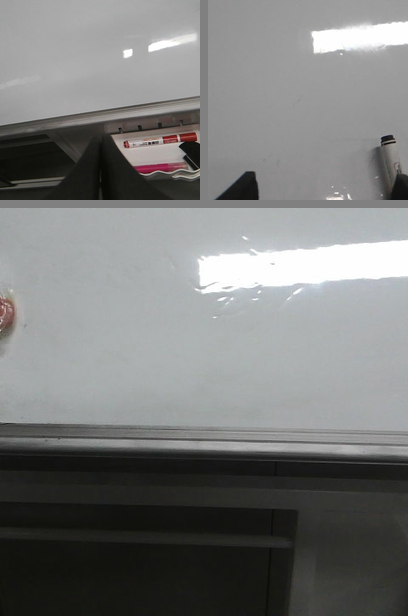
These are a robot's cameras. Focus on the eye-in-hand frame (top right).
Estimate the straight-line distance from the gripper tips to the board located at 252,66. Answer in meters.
0.245 meters

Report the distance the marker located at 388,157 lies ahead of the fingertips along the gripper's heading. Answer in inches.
6.8 inches

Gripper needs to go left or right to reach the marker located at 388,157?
right

